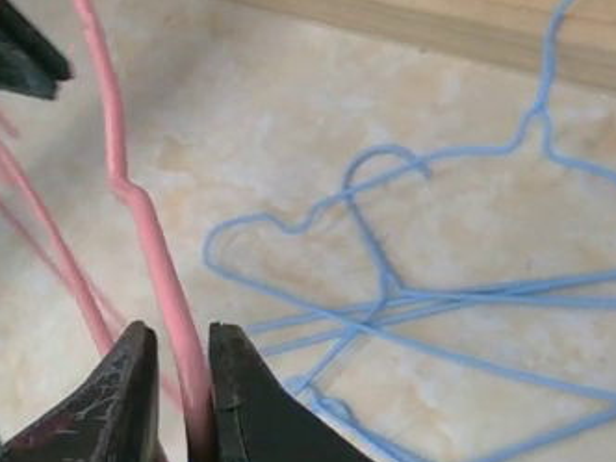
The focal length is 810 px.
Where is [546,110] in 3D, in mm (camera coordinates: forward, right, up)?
(518, 146, 75)

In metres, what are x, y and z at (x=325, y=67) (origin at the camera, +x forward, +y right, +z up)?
(0.594, 0.011, 0.120)

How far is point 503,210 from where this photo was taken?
0.506 meters

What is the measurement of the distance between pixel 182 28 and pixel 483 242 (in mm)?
317

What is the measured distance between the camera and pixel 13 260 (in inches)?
25.43

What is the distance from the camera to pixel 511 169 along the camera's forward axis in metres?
0.514

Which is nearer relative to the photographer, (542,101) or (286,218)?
(542,101)

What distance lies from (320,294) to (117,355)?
1.356ft

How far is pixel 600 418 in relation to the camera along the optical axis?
44.4 centimetres

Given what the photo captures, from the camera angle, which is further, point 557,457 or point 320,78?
point 320,78

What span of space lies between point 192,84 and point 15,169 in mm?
172

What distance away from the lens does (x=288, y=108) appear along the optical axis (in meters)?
0.594

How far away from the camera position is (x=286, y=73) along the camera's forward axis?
60.6 cm

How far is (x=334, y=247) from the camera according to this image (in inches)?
21.25

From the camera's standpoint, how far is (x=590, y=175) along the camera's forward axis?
0.494m

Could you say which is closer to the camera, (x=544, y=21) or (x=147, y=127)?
(x=544, y=21)

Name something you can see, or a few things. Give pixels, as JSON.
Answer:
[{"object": "pink wire", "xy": [117, 128]}]

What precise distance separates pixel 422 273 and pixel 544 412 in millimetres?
108
